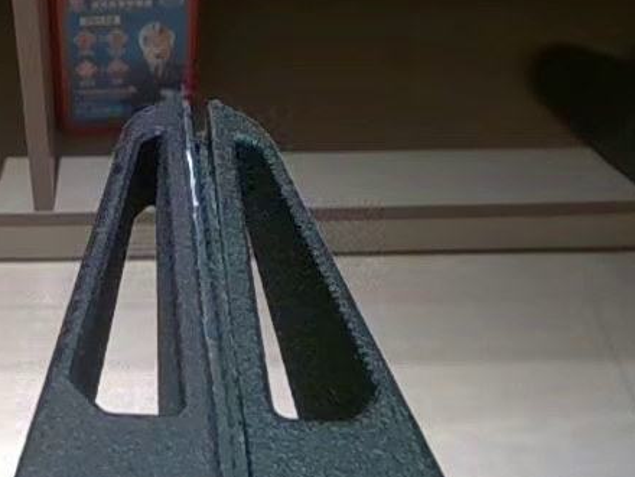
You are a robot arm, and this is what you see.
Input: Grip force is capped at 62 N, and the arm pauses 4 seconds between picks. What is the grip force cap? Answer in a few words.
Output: 62 N
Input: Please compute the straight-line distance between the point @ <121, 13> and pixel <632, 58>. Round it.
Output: Approx. 59 cm
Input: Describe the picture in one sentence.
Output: Two dark gripper fingers with long cutouts point over a pale surface toward a ledge, with a blue, red-edged printed item at the back.
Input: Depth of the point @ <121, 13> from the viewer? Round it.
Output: Approx. 85 cm
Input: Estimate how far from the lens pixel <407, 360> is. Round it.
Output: Approx. 92 cm
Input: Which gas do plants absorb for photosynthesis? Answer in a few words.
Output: Carbon dioxide
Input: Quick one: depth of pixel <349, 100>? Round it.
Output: Approx. 103 cm
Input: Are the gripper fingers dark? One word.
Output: Yes
